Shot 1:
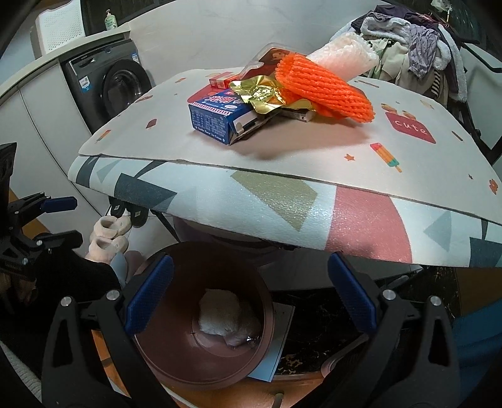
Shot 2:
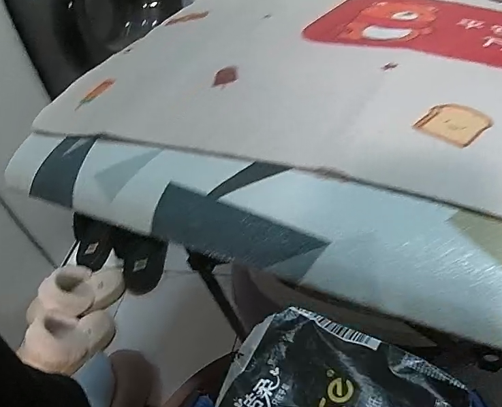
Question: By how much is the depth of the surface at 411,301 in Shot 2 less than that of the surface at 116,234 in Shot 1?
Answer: 56.3 cm.

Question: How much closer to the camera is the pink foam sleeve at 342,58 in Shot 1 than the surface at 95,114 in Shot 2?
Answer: 23.1 cm.

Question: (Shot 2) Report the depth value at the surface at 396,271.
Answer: 18.4 cm.

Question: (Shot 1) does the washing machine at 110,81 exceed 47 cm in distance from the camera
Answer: Yes.

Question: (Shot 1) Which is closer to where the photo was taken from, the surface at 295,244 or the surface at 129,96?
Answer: The surface at 295,244.

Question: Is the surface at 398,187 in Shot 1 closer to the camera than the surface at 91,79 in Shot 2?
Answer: Yes.

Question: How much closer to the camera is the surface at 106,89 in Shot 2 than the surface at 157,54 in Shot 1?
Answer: 49.1 cm.

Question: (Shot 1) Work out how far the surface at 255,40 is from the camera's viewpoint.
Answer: 87.9 cm.

